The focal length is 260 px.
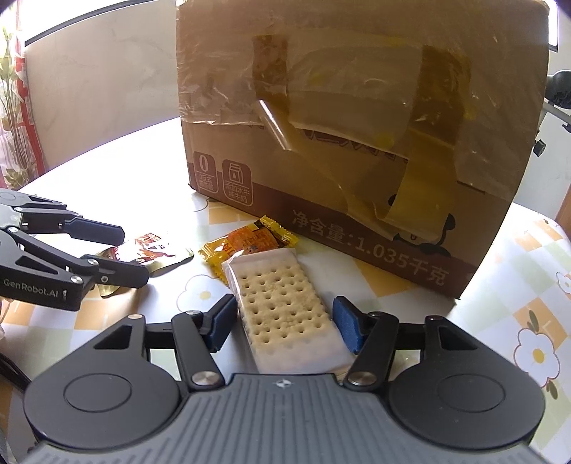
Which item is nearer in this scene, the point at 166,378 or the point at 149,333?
the point at 166,378

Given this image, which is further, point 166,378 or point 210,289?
point 210,289

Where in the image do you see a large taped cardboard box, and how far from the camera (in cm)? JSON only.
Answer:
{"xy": [357, 125], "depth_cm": 14.5}

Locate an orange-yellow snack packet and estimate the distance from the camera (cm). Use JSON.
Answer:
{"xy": [249, 239], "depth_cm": 20.3}

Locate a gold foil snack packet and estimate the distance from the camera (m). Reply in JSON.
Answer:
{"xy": [150, 247], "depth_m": 0.209}

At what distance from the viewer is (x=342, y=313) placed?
116 millimetres

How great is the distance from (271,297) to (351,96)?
0.12 meters

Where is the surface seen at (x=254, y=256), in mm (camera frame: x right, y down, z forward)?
(-18, 12, 160)

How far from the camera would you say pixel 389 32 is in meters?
0.10

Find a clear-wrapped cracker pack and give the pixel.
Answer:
(281,306)

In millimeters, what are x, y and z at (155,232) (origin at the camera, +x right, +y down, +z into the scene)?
(-121, -4, 230)

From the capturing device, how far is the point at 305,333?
4.72 inches

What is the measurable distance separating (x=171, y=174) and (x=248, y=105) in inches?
7.67

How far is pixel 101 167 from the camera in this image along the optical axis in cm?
36.1

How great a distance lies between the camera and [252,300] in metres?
0.14

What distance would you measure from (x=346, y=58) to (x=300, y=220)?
0.13m

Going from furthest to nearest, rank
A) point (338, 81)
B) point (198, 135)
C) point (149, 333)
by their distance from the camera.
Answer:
point (198, 135)
point (338, 81)
point (149, 333)

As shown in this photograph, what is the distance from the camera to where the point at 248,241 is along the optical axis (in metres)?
0.20

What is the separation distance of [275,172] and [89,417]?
0.19 metres

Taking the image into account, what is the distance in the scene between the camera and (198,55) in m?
0.18

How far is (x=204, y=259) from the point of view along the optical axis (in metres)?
0.20
